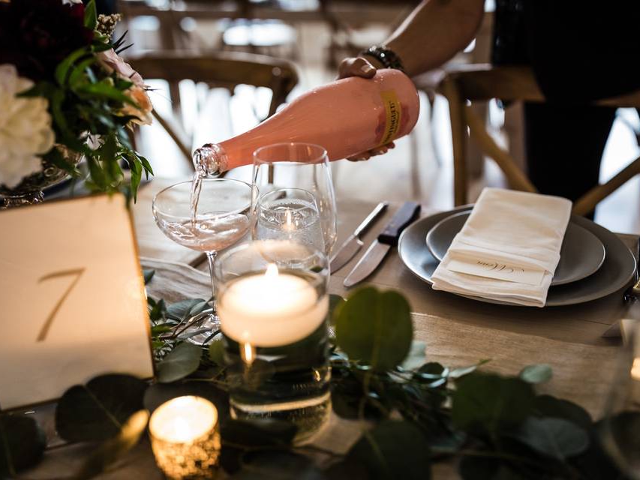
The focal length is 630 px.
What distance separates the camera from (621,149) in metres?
3.40

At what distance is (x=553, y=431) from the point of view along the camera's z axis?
0.50 meters

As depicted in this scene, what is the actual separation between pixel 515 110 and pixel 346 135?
2.28m

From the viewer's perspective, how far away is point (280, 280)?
542 millimetres

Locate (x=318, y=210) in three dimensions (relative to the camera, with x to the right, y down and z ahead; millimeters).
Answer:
(-2, -34, 733)

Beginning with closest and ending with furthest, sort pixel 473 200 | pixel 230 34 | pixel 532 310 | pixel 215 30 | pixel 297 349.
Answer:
pixel 297 349, pixel 532 310, pixel 473 200, pixel 230 34, pixel 215 30

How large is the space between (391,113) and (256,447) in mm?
562

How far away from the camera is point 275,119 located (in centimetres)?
86

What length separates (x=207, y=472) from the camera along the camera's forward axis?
0.51 meters

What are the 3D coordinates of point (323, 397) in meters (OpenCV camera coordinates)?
(0.00, 0.14, 0.55)

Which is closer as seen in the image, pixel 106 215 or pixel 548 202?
pixel 106 215

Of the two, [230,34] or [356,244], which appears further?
[230,34]

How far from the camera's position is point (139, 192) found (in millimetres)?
1175

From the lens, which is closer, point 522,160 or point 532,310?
point 532,310

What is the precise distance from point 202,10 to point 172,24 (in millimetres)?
231

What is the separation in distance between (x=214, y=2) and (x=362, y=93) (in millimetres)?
4316

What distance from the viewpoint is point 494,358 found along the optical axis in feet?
2.18

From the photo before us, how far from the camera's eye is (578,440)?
49cm

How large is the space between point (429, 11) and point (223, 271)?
0.90 metres

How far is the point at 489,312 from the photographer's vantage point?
2.50 feet

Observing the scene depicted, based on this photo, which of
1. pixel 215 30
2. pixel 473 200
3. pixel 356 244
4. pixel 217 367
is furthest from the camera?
pixel 215 30

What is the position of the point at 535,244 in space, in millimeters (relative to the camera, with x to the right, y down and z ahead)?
(288, 7, 843)

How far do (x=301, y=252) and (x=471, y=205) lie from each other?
531 mm
